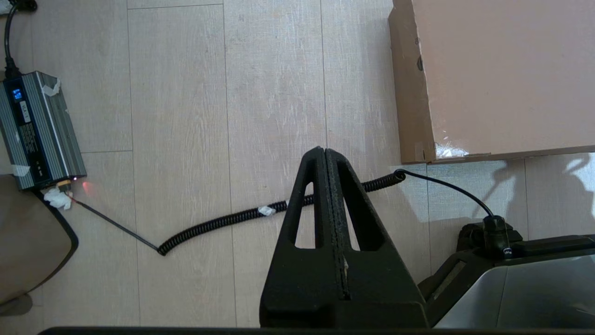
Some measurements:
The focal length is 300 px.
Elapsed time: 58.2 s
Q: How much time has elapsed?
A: 58.2 s
Q: Check whether the spot near x=497, y=79 lies at a greater depth than pixel x=339, y=145.
A: No.
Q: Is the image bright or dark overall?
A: Fairly bright
Q: What's the depth of pixel x=585, y=163 in this frame? Report lengths in inches.
A: Roughly 24.9 in.
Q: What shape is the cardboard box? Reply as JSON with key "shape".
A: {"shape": "rectangular"}
Q: Depth estimate for pixel x=204, y=134, please. Report lengths in inches.
A: Roughly 25.6 in.
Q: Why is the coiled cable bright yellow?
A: The coiled cable is actually black, not yellow.
